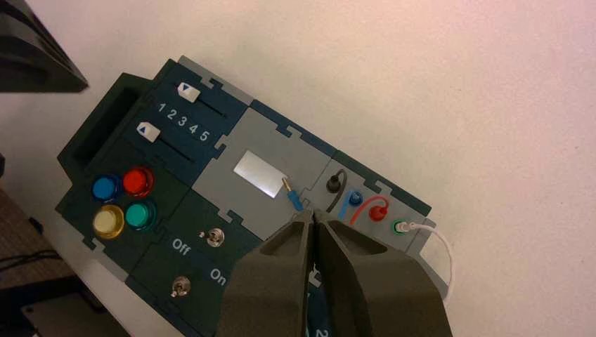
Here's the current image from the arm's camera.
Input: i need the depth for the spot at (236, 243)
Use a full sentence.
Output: From the viewpoint of this photo, the spot at (236, 243) is 28 cm away.
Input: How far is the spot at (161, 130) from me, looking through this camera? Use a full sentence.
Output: The spot at (161, 130) appears at a camera distance of 31 cm.
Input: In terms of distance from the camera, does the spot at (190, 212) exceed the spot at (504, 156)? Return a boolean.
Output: false
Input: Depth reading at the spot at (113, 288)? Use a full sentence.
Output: In this image, the depth of the spot at (113, 288) is roughly 37 cm.
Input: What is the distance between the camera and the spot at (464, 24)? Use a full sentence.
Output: The spot at (464, 24) has a depth from the camera of 39 cm.
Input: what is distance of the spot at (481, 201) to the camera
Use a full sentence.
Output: The range from the camera to the spot at (481, 201) is 34 cm.
